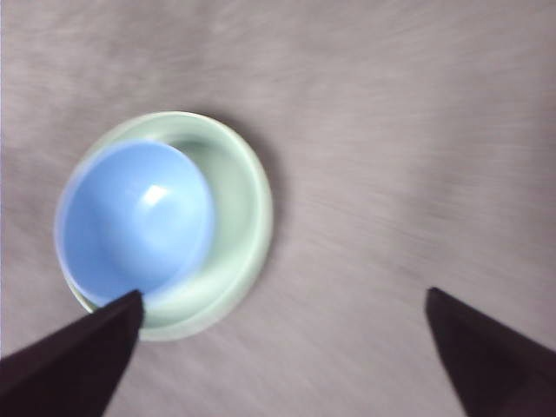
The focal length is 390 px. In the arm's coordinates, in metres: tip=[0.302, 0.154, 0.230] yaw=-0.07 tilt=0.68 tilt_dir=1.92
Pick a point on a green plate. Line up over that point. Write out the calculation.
Green plate: pixel (239, 209)
Spot straight below the gripper: (363, 305)
Gap right in the picture ≈ -0.102 m
Gap up in the picture ≈ 0.079 m
Picture right, in the arm's axes = (cos(yaw), sin(yaw)) = (cos(-0.07), sin(-0.07)) = (0.998, -0.070)
Picture up, in the arm's axes = (-sin(yaw), cos(yaw)) = (0.070, 0.998)
Move = gap right × picture right + gap up × picture up = -0.102 × (0.998, -0.070) + 0.079 × (0.070, 0.998) = (-0.096, 0.086) m
New position = tip + move = (0.302, 0.154) + (-0.096, 0.086) = (0.206, 0.240) m
Distance to move = √((-0.096)² + 0.086²) = 0.129 m
Lined up to begin with (within 0.02 m)? 0.129 ≥ 0.02, so no
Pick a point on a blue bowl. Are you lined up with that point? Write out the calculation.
Blue bowl: pixel (135, 221)
Spot straight below the gripper: (363, 305)
Gap right in the picture ≈ -0.198 m
Gap up in the picture ≈ 0.070 m
Picture right, in the arm's axes = (cos(yaw), sin(yaw)) = (cos(-0.07), sin(-0.07)) = (0.998, -0.070)
Picture up, in the arm's axes = (-sin(yaw), cos(yaw)) = (0.070, 0.998)
Move = gap right × picture right + gap up × picture up = -0.198 × (0.998, -0.070) + 0.070 × (0.070, 0.998) = (-0.193, 0.084) m
New position = tip + move = (0.302, 0.154) + (-0.193, 0.084) = (0.109, 0.238) m
Distance to move = √((-0.193)² + 0.084²) = 0.210 m
Lined up (within 0.02 m)? 0.210 ≥ 0.02, so no
